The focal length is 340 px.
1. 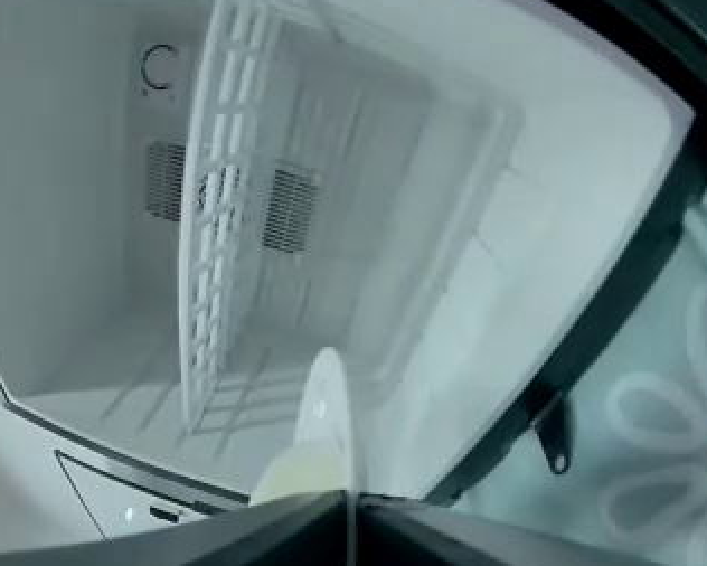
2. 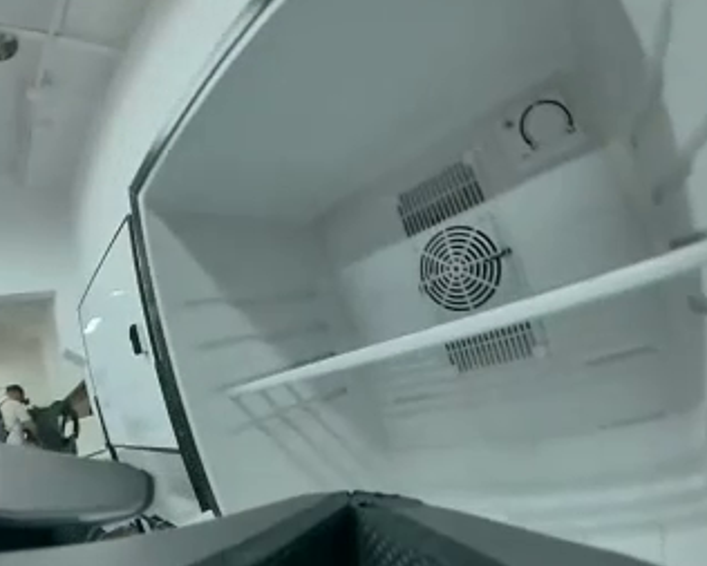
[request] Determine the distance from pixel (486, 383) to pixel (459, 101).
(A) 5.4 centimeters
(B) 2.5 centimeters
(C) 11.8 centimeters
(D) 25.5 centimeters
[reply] (D)
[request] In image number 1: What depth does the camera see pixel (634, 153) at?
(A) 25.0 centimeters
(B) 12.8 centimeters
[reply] (B)
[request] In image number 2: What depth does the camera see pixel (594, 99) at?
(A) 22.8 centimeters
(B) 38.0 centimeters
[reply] (A)
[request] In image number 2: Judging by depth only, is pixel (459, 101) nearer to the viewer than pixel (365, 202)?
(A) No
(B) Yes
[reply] (B)
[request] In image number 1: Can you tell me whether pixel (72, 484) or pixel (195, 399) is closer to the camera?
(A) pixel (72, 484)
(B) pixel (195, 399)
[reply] (B)
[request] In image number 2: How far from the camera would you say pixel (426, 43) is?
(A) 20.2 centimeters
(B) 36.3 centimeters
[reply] (A)
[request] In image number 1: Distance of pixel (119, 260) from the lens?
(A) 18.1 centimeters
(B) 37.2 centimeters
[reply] (B)
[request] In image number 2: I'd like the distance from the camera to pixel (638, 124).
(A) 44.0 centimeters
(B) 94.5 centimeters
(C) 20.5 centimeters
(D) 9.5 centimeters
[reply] (C)
